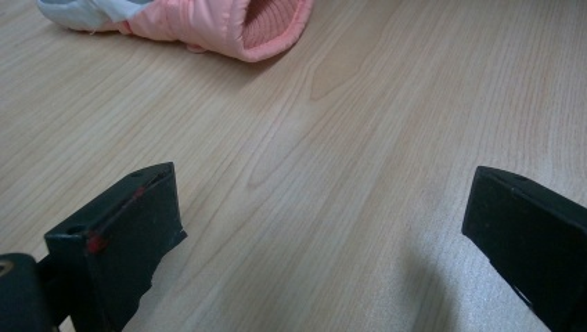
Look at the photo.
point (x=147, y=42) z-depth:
8.1 inches
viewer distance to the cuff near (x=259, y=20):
7.1 inches
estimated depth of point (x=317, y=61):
7.0 inches
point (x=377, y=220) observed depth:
4.7 inches
